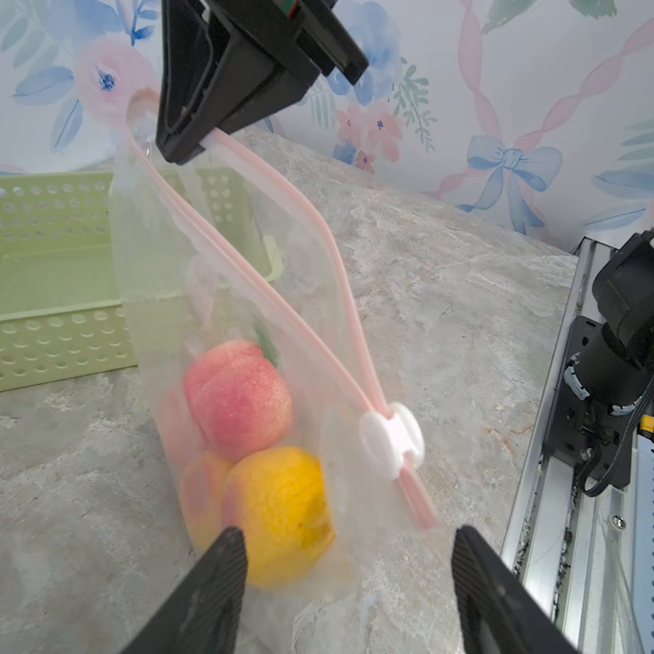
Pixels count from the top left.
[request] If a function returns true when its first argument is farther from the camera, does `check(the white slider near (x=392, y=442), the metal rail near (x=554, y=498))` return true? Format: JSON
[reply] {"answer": "no"}
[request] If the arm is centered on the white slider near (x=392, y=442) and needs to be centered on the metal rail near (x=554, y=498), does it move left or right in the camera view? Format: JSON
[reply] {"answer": "right"}
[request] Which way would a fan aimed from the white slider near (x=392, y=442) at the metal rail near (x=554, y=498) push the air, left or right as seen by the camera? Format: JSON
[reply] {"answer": "right"}
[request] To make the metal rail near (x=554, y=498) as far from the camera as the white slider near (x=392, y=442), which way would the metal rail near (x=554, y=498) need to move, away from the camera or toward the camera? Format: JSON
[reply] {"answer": "toward the camera"}
